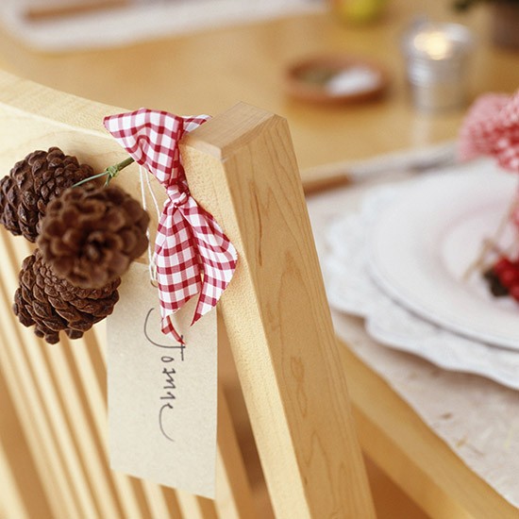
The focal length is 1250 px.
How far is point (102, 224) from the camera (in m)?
0.522
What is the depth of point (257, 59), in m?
1.583
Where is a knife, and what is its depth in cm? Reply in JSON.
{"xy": [376, 168], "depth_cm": 116.2}
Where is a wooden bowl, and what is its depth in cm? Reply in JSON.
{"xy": [336, 79], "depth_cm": 147.1}
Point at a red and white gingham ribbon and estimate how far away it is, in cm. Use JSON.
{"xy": [179, 218], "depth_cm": 56.2}
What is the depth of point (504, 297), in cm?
89.1
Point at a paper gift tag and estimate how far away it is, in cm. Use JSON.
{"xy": [162, 392], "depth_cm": 63.4}
